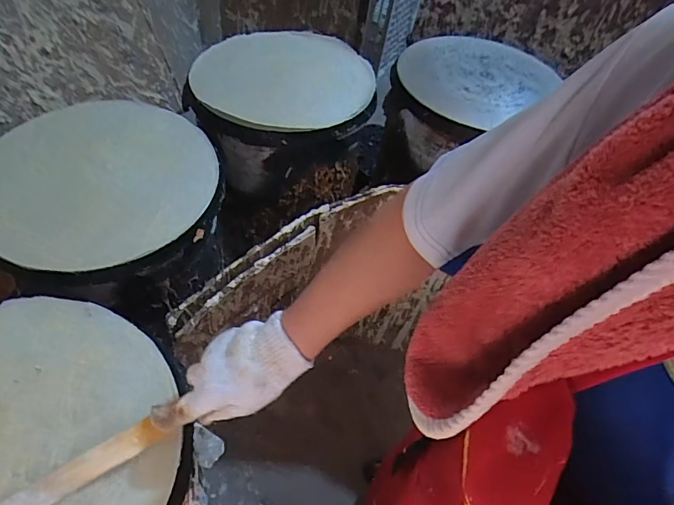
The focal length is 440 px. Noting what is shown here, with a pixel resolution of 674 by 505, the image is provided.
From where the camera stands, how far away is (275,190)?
980 mm

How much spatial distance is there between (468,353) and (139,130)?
737mm

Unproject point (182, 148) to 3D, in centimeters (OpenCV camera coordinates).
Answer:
(-27.9, -18.7, 78.2)

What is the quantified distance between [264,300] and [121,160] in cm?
40.7

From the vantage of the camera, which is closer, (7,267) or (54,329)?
(54,329)

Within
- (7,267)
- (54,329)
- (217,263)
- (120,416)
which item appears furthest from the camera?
(217,263)

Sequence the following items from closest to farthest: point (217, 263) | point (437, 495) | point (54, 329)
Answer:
1. point (437, 495)
2. point (54, 329)
3. point (217, 263)

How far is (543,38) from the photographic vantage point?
4.852 feet

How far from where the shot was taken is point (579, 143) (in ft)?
0.831

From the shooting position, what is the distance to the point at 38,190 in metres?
0.668

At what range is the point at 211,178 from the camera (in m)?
0.755

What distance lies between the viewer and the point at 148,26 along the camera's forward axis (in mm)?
1398

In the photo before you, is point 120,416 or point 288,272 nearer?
point 120,416

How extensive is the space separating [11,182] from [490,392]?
762 millimetres

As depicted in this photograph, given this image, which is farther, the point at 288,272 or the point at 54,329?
the point at 288,272

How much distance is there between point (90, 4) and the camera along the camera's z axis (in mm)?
1252

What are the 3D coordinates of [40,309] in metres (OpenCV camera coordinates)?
(-0.391, 0.076, 0.553)

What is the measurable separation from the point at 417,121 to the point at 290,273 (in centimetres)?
43.8

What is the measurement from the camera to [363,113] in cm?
93.7

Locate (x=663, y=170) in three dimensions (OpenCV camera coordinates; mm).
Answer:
(117, -29, 169)

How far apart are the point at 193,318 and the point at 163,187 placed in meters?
0.221

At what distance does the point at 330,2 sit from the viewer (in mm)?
1835

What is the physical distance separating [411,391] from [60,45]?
1447 mm
